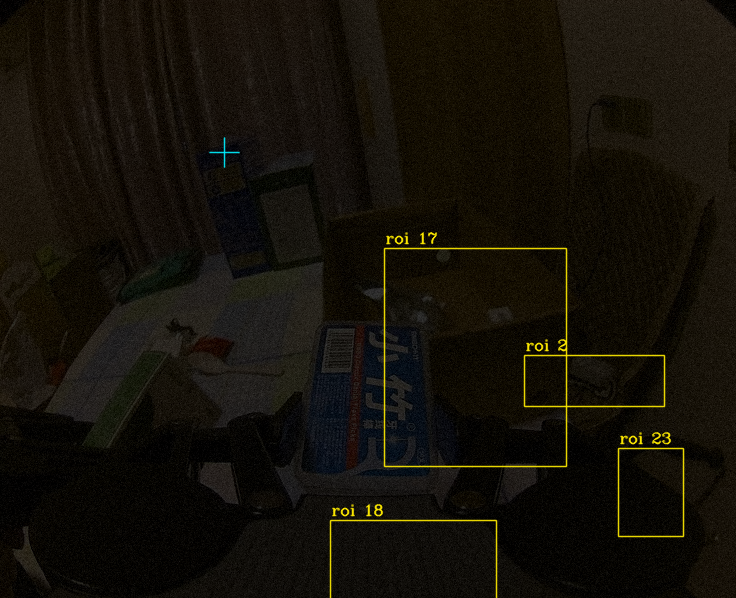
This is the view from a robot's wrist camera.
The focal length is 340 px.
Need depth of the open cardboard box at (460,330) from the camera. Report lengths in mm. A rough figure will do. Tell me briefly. Looks like 244 millimeters.
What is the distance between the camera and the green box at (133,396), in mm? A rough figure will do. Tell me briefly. Close to 148 millimeters.
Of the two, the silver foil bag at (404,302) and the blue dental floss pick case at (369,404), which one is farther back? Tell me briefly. The silver foil bag is further away.
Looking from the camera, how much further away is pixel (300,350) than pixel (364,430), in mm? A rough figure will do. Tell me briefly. Depth difference is 356 millimeters.
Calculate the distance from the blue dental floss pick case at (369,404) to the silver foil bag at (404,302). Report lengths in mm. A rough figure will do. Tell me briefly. 277 millimeters
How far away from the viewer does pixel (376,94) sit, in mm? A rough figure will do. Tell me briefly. About 835 millimeters.
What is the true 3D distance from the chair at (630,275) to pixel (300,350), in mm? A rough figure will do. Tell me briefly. Estimated: 691 millimeters.
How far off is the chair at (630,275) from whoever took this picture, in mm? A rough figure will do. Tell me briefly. It's about 585 millimeters away.
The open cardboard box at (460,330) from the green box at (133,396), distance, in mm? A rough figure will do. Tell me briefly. I'd say 216 millimeters.
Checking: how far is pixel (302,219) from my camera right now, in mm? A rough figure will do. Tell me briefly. I'd estimate 645 millimeters.
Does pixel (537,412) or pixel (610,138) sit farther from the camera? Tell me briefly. Pixel (610,138), by depth.
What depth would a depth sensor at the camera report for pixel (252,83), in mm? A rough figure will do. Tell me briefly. 1248 millimeters from the camera.
